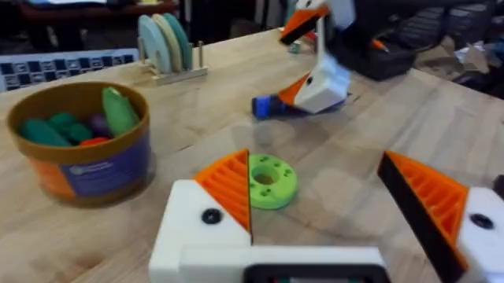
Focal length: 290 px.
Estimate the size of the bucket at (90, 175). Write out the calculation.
Actual size ≈ 15.3 cm
Edge pixels: (76, 83), (81, 205)
Size in the image = √((81 − 76)² + (205 − 83)²) = 122 px
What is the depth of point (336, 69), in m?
0.324
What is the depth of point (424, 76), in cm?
81.8
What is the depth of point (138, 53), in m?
1.522
